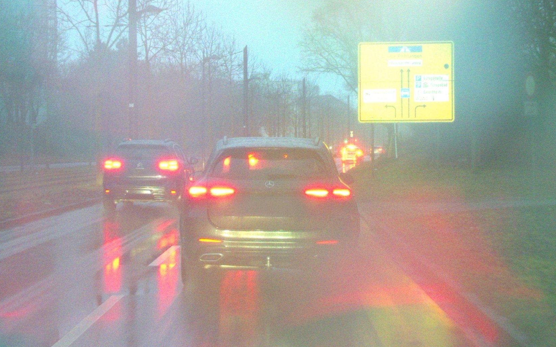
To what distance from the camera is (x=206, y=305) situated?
10.9m

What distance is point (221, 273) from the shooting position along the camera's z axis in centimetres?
1096

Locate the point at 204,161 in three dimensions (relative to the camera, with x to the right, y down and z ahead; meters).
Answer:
(-0.71, -0.11, 11.08)

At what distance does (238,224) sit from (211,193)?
39cm

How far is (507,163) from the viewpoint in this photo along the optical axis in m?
41.6

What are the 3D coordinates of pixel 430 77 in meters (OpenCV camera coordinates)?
(5.55, -3.47, 42.01)

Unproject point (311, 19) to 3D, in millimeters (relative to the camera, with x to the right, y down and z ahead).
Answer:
(1245, -5603, 42144)

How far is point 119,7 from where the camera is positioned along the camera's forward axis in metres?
36.2

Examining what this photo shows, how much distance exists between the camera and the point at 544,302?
9.95 m

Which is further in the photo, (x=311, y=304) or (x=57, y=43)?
(x=57, y=43)

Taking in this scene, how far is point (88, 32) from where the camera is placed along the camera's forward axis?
115 feet

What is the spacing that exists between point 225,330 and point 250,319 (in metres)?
0.26

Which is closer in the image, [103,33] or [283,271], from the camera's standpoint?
[283,271]

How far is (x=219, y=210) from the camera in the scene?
1103cm

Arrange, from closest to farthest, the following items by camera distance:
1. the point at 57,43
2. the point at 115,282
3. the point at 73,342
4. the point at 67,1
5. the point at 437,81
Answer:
the point at 73,342
the point at 115,282
the point at 67,1
the point at 437,81
the point at 57,43

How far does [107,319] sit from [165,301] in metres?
0.75

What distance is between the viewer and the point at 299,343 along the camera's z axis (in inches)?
431

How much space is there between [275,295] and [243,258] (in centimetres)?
47

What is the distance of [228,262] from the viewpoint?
36.1ft

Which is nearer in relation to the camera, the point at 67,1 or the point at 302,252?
the point at 302,252

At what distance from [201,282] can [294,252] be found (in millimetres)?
930

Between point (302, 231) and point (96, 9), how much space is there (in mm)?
25511

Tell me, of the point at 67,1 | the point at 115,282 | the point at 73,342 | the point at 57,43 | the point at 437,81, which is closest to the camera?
the point at 73,342
